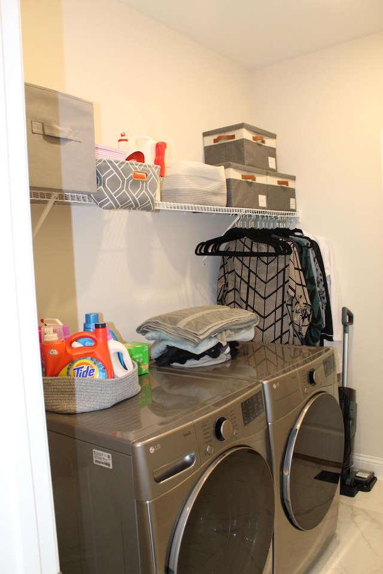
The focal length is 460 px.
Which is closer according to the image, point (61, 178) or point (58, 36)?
point (61, 178)

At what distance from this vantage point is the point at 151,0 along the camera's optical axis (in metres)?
2.05

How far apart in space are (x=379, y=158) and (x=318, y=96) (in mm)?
546

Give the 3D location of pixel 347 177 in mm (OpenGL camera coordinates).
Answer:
(927, 647, -2719)

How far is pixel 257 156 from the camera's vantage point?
99.5 inches

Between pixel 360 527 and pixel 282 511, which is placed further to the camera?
pixel 360 527

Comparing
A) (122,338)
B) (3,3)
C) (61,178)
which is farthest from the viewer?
(122,338)

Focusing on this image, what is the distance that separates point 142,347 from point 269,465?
0.62 m

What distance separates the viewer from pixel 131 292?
6.93 ft

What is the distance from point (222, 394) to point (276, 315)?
1.01 m

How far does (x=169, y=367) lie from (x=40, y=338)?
1.97ft

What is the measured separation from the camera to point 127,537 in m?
1.09

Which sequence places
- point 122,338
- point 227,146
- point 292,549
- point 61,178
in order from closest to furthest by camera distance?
1. point 61,178
2. point 292,549
3. point 122,338
4. point 227,146

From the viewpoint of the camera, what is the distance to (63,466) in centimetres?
126

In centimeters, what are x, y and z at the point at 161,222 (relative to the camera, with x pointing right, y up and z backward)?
(-15, 32, -227)

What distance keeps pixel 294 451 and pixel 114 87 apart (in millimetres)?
1667

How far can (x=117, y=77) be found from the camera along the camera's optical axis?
2.04 meters

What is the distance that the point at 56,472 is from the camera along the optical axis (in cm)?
128

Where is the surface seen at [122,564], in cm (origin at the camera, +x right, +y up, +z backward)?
(-17, -67, -112)

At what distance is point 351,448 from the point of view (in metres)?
2.59

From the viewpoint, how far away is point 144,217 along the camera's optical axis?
218 cm

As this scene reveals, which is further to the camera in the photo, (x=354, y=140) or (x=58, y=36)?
(x=354, y=140)

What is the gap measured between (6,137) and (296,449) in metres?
1.45
